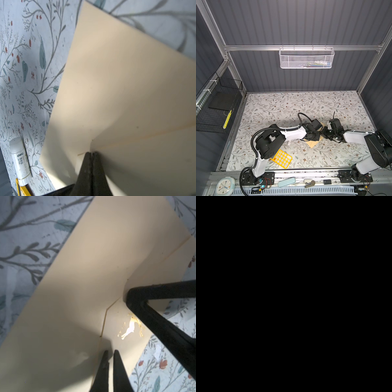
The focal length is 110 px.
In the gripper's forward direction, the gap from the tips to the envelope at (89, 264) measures 25 millimetres.
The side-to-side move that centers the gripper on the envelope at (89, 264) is 15 millimetres left.
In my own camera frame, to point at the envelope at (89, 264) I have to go up.
